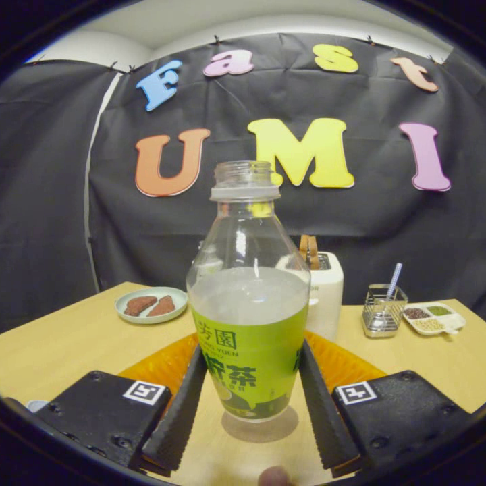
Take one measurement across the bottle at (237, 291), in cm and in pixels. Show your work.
Actual size ~ 6.0 cm
Opposite edges: (187, 291), (309, 291)
Size in the image = 309 - 187 = 122 px
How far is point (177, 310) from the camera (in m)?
0.497
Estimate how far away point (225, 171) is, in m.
0.100
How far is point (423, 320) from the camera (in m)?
0.373
